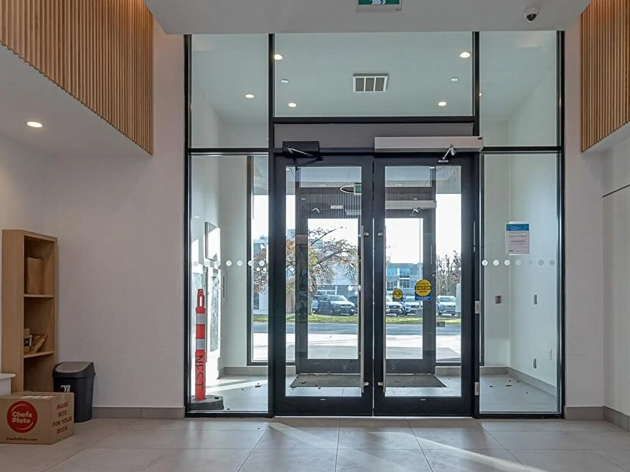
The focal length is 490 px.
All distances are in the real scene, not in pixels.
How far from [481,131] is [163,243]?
4.21m

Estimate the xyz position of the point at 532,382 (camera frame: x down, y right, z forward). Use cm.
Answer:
(186, 275, 585)

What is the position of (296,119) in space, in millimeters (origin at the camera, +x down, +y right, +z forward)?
(-1417, -202, 6389)

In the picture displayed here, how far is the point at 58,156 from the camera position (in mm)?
6554

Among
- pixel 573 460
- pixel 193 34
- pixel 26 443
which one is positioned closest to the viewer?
pixel 573 460

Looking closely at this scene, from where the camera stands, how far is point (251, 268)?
6.29 meters

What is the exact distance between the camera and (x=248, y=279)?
20.6 ft

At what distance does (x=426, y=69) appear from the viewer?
636 centimetres

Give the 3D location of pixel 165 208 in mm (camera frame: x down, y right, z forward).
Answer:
(-300, -1836, 6338)

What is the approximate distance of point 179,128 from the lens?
6449mm

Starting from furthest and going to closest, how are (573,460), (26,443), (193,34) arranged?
(193,34), (26,443), (573,460)

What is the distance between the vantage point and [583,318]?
18.7 ft

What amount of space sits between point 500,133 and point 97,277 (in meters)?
5.35

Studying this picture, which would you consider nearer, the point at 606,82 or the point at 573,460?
the point at 573,460

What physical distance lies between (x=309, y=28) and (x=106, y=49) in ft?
6.86

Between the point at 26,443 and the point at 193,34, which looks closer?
the point at 26,443

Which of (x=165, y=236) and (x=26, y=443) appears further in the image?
(x=165, y=236)

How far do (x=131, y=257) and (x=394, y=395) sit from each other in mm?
3716

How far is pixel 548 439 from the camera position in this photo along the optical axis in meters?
4.74

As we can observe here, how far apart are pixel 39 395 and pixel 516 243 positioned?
18.6ft

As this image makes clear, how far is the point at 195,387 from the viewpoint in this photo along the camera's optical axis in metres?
6.14

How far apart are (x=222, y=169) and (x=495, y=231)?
3.55 meters

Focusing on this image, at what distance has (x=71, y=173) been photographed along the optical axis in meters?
6.51
